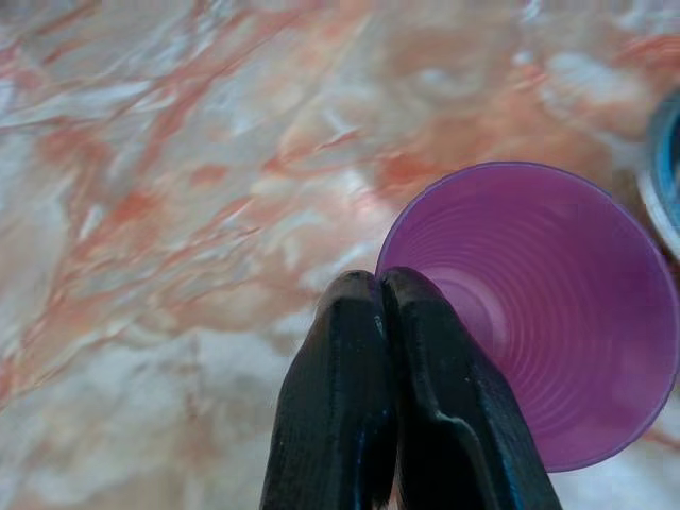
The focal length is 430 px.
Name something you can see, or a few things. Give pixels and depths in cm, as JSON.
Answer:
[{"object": "cup", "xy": [542, 319], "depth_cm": 15.2}]

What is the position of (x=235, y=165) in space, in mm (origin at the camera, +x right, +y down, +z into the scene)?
(-68, -58, 282)

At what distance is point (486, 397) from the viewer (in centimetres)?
6.0

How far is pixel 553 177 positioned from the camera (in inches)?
4.83

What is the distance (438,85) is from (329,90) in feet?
0.245

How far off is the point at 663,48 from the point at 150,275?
1.092 ft

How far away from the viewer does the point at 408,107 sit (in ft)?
0.903

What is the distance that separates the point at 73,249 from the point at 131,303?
71mm

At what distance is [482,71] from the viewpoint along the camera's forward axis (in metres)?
0.280

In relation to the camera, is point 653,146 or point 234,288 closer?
point 653,146

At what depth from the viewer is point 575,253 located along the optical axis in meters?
0.136

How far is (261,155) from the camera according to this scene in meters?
0.281

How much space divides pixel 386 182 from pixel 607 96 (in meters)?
0.137

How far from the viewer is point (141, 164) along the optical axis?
12.02 inches

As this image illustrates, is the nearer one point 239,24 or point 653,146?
point 653,146

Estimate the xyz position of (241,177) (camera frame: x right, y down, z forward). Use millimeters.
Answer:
(-62, -49, 274)

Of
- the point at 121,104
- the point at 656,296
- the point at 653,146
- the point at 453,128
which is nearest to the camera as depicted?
the point at 656,296

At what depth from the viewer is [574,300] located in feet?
0.463
